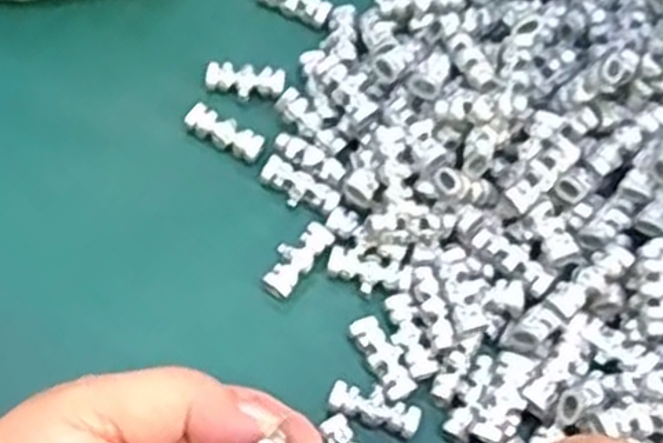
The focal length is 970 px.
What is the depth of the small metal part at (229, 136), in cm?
35.8
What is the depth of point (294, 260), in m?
0.338
